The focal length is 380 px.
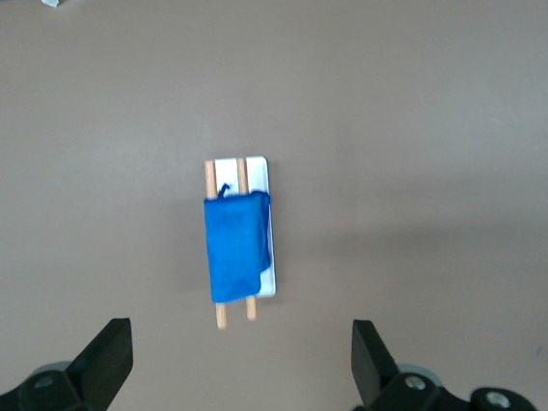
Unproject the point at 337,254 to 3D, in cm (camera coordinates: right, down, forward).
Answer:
(10.9, 8.4, 65.0)

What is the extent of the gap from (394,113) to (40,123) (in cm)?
62.0

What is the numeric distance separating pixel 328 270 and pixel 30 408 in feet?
1.912

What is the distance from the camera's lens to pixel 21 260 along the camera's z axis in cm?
67.9

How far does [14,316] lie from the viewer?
2.260 ft

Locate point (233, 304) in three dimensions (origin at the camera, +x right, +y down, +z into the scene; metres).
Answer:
(-0.072, 0.176, 0.667)

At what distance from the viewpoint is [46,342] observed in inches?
27.17

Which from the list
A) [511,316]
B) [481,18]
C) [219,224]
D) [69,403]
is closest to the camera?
[69,403]

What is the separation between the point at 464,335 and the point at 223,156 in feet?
1.702

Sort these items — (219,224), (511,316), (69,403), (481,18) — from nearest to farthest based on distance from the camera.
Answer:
(69,403) → (219,224) → (481,18) → (511,316)

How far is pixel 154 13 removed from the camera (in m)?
0.629

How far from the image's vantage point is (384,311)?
654 mm

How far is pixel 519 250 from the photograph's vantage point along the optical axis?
635mm

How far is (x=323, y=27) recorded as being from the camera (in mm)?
617

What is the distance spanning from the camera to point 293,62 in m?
0.625

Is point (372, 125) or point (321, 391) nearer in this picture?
point (372, 125)

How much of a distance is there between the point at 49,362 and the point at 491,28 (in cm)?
97.5

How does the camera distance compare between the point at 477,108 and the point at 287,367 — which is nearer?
the point at 477,108

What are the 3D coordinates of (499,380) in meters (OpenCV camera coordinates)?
(0.391, 0.304, 0.655)

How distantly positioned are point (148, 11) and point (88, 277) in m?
0.484

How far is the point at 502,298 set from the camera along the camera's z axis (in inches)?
25.31

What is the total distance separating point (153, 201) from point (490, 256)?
0.587 metres

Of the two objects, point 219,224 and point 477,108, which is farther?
point 477,108
